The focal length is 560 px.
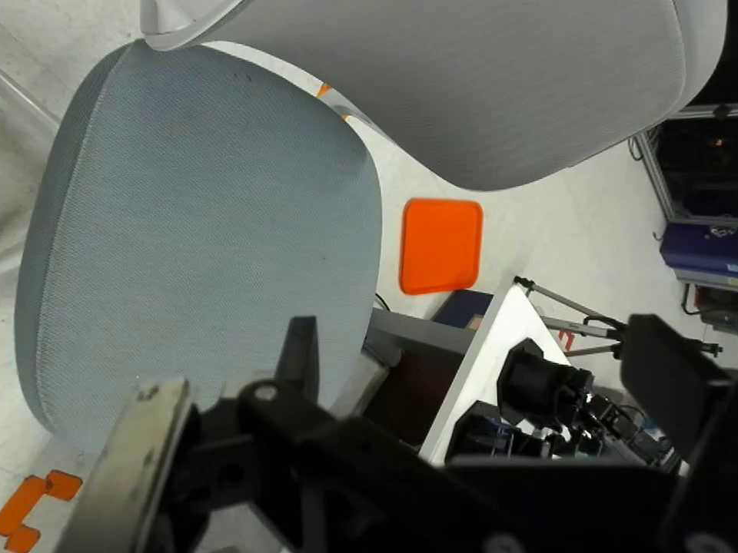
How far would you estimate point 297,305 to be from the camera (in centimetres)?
73.9

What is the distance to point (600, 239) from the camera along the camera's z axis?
2723 millimetres

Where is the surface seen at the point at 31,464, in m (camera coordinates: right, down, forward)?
(-0.625, 0.349, 1.051)

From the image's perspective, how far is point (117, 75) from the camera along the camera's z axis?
1.835 feet

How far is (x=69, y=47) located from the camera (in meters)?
1.010

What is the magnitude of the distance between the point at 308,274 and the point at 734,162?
290.3 centimetres

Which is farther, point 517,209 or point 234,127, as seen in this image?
point 517,209

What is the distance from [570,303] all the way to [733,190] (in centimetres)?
129.2

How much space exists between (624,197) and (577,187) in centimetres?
55.7

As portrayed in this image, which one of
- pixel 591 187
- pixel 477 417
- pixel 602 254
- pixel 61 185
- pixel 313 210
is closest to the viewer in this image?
pixel 61 185

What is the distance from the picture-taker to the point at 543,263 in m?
2.350

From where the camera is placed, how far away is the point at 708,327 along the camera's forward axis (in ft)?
13.382

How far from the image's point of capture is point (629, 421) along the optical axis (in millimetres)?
894

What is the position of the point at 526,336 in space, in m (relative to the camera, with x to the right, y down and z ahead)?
(0.289, 0.111, 1.033)

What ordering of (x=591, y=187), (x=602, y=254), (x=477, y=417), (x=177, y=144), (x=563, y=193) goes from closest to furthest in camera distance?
(x=177, y=144) < (x=477, y=417) < (x=563, y=193) < (x=591, y=187) < (x=602, y=254)

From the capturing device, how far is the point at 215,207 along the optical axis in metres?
0.642

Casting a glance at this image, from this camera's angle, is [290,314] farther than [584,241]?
No

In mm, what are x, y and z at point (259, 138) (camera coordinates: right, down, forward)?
(-129, -162, 664)

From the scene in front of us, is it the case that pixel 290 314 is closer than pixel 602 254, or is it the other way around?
pixel 290 314

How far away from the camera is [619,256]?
115.28 inches

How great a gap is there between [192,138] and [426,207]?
120.2 centimetres

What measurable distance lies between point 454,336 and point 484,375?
32.6 centimetres

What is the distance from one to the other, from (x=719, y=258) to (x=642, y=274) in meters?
0.403
